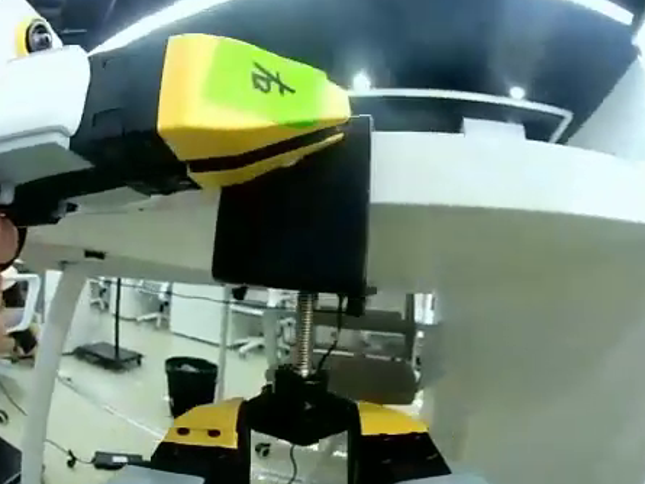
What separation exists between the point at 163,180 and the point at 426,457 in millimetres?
107

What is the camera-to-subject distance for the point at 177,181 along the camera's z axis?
0.083 meters

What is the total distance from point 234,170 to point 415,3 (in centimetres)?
265.0

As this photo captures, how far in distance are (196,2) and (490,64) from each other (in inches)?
100.97

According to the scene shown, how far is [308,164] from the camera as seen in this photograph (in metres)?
0.090

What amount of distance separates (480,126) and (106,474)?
12.497 feet

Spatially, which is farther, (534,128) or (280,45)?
(534,128)

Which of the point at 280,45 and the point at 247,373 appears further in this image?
the point at 280,45

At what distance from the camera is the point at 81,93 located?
4.4cm

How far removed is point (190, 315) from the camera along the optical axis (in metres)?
2.731

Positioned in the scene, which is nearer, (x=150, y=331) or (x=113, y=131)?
(x=113, y=131)

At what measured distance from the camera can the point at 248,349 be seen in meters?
2.609

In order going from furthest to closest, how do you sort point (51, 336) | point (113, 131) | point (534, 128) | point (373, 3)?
point (534, 128) > point (373, 3) > point (51, 336) > point (113, 131)

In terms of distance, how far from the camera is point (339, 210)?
3.40 inches

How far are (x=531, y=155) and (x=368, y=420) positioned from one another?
99mm

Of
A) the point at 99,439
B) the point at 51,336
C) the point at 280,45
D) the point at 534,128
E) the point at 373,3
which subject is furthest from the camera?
the point at 534,128

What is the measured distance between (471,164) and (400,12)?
8.766 ft

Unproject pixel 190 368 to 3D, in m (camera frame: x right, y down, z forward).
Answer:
(-0.590, 0.570, 1.203)

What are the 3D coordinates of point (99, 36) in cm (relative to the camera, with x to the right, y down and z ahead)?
(-210.9, -204.8, 186.1)

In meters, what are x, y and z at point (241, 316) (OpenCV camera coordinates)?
(-0.763, 0.704, 2.764)

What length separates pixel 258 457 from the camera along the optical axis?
922 millimetres

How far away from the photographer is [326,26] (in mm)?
2190

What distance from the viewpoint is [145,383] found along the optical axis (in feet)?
4.647
